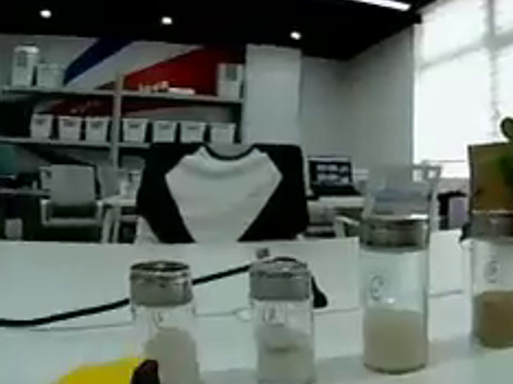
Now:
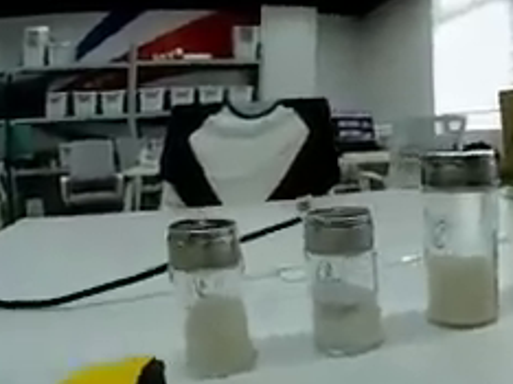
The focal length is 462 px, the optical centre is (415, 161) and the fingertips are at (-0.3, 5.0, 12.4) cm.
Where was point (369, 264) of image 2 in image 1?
[307, 311]
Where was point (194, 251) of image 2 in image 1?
[152, 290]
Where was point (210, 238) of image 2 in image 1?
[166, 279]
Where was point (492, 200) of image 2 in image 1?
[424, 260]
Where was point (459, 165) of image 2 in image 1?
[392, 229]
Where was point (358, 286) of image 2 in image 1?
[298, 330]
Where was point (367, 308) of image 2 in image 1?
[304, 350]
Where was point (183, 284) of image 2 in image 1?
[143, 317]
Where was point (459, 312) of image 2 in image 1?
[389, 359]
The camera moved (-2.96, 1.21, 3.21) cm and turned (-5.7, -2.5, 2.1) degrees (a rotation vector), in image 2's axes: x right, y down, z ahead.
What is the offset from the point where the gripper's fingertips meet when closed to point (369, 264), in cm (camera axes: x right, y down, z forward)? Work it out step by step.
Same point in image 1: (307, 311)
Lens distortion: too large to triangulate
Estimated depth ≈ 28.0 cm
Right of the camera ≈ -2.9 cm
Down from the camera ≈ 6.4 cm
From the fingertips = (right, down, depth) - fingertips = (-2.9, 6.4, 28.0) - (-0.3, 5.0, 12.4) = (-2.6, 1.4, 15.6) cm
Is that point where the fingertips would close? no
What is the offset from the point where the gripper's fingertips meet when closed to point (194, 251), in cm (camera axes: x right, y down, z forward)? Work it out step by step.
Same point in image 1: (152, 290)
Lens distortion: too large to triangulate
Estimated depth ≈ 22.8 cm
Right of the camera ≈ -12.1 cm
Down from the camera ≈ 4.9 cm
From the fingertips = (right, down, depth) - fingertips = (-12.1, 4.9, 22.8) - (-0.3, 5.0, 12.4) = (-11.8, -0.1, 10.4) cm
Is that point where the fingertips would close? no
